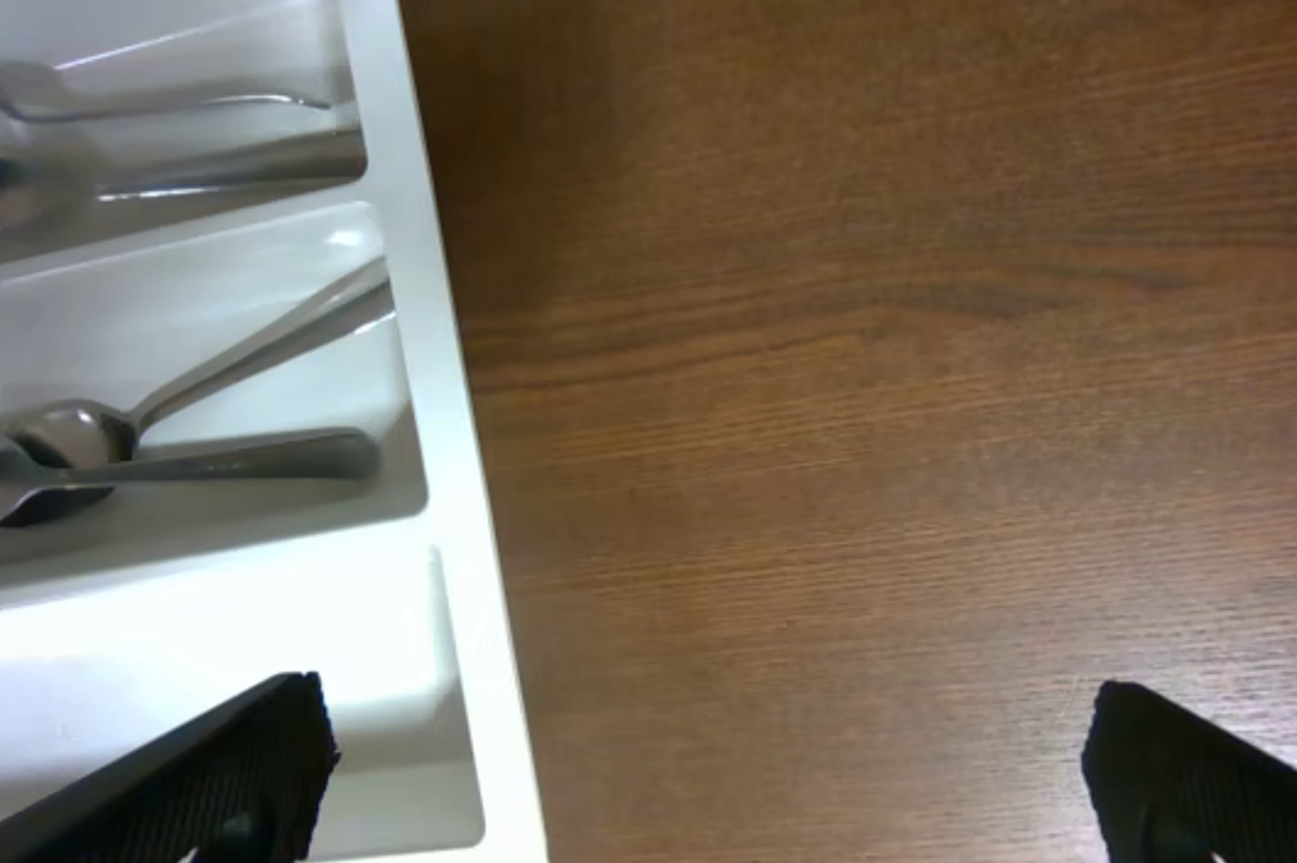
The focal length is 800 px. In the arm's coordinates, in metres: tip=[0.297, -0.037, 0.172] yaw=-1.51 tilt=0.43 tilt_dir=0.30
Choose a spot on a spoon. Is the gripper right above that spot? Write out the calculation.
Spoon: pixel (3, 476)
Spot straight below the gripper: (761, 522)
Error right in the image ~ -0.290 m
Error up in the image ~ 0.012 m
Image right, in the arm's axes = (cos(yaw), sin(yaw)) = (cos(-1.51), sin(-1.51)) = (0.061, -0.998)
Image up, in the arm's axes = (-sin(yaw), cos(yaw)) = (0.998, 0.061)
Move = error right * image right + error up * image up = -0.290 * (0.061, -0.998) + 0.012 * (0.998, 0.061) = (-0.006, 0.290) m
Target = tip + move = (0.297, -0.037) + (-0.006, 0.290) = (0.291, 0.253) m
Distance to move = sqrt((-0.006)**2 + 0.290**2) = 0.290 m
Lined up (within 0.02 m)? 0.290 >= 0.02, so no
